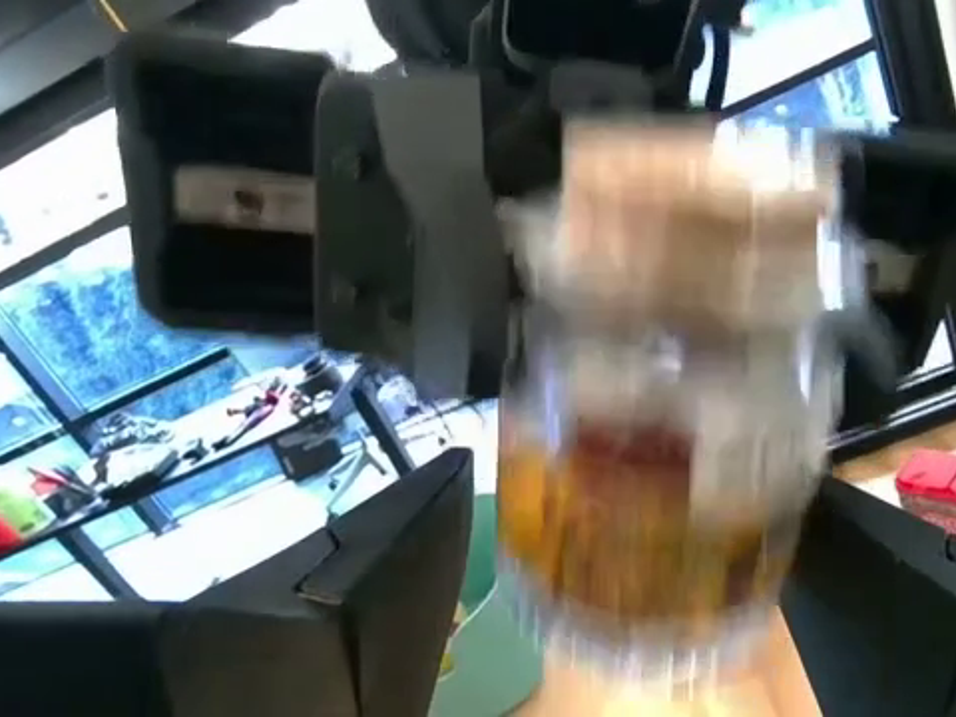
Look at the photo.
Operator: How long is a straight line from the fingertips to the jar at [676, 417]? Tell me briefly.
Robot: From the end effector fingertips to the jar at [676, 417] it is 1.7 in.
